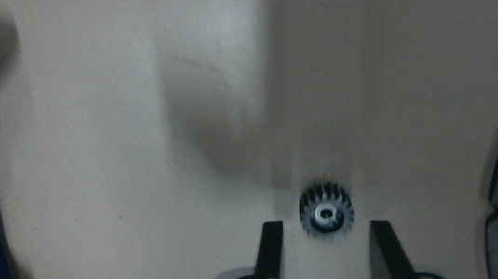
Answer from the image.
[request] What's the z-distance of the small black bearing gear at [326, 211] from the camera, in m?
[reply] 0.184 m
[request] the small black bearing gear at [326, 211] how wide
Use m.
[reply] 0.023 m
